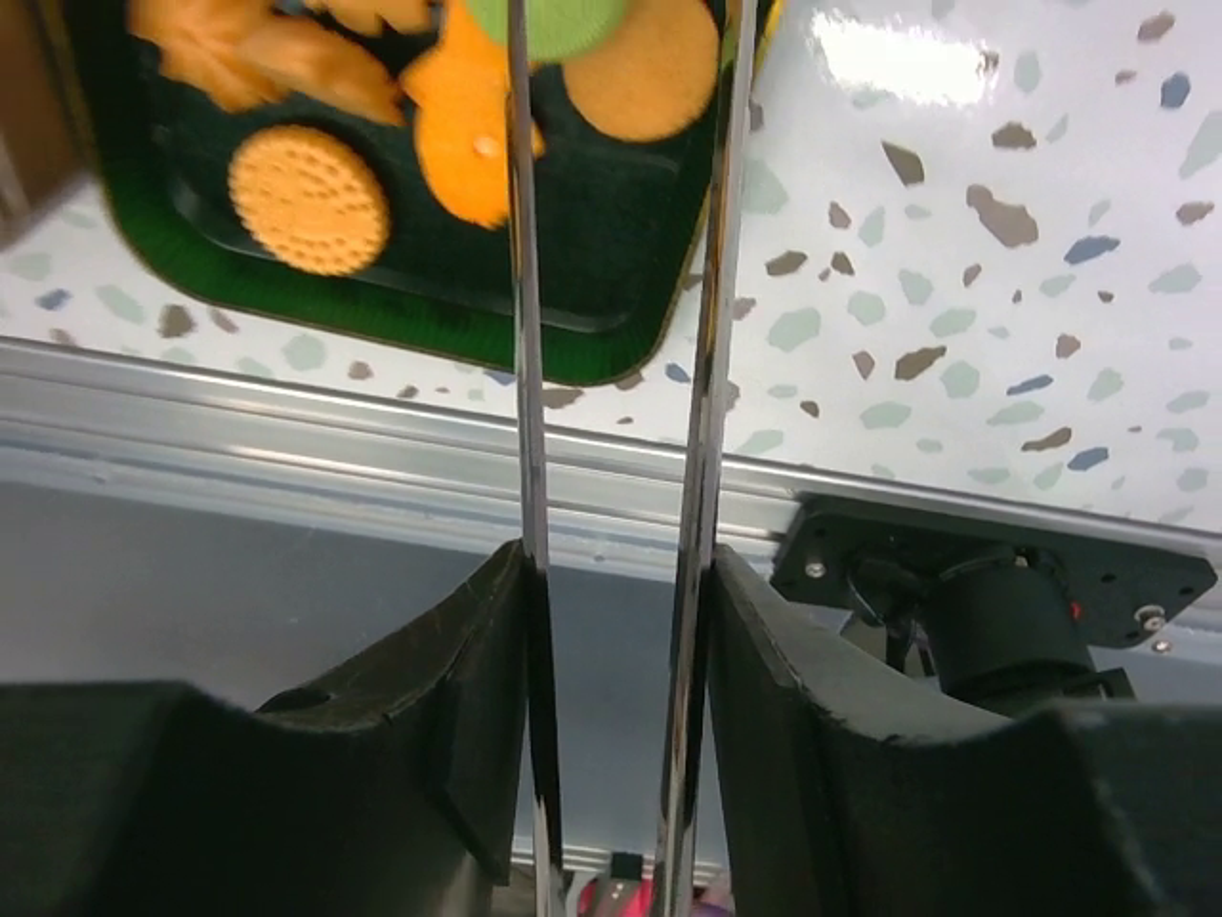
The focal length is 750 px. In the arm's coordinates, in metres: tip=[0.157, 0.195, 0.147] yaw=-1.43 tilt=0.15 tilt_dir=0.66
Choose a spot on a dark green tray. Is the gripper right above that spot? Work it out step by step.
Dark green tray: at (621, 205)
Where the gripper would land: (653, 248)
Error right in the picture ≈ -0.011 m
Error up in the picture ≈ 0.014 m
Picture right, in the arm's axes = (cos(yaw), sin(yaw)) = (cos(-1.43), sin(-1.43)) = (0.140, -0.990)
Picture up, in the arm's axes = (-sin(yaw), cos(yaw)) = (0.990, 0.140)
Move = error right · picture right + error up · picture up = -0.011 · (0.140, -0.990) + 0.014 · (0.990, 0.140) = (0.012, 0.013) m
Target = tip + move = (0.157, 0.195) + (0.012, 0.013) = (0.169, 0.208) m
Distance to move = √(0.012² + 0.013²) = 0.018 m
Lined up (within 0.02 m)? 0.018 < 0.02, so yes
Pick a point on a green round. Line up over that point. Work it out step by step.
Green round: at (566, 29)
Where the gripper would land: (653, 248)
Error right in the picture ≈ -0.024 m
Error up in the picture ≈ 0.069 m
Picture right, in the arm's axes = (cos(yaw), sin(yaw)) = (cos(-1.43), sin(-1.43)) = (0.140, -0.990)
Picture up, in the arm's axes = (-sin(yaw), cos(yaw)) = (0.990, 0.140)
Move = error right · picture right + error up · picture up = -0.024 · (0.140, -0.990) + 0.069 · (0.990, 0.140) = (0.065, 0.033) m
Target = tip + move = (0.157, 0.195) + (0.065, 0.033) = (0.222, 0.228) m
Distance to move = √(0.065² + 0.033²) = 0.073 m
Lined up before the move (within 0.02 m)? 0.073 ≥ 0.02, so no
